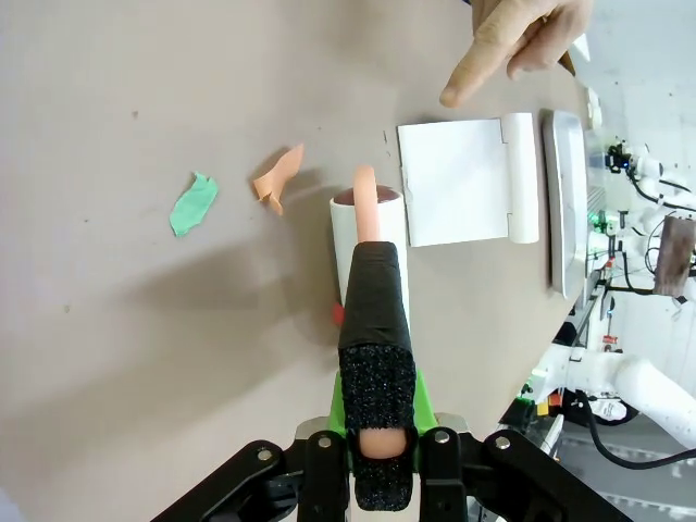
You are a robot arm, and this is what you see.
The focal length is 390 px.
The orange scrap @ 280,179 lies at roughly 9 in from the camera.
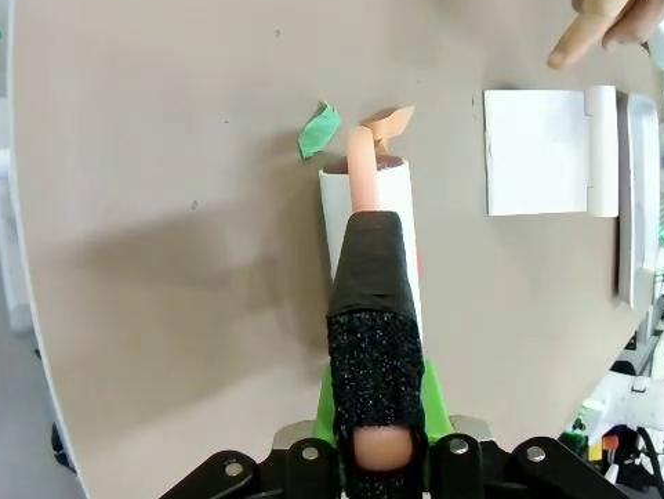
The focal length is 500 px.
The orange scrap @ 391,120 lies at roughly 12 in from the camera.
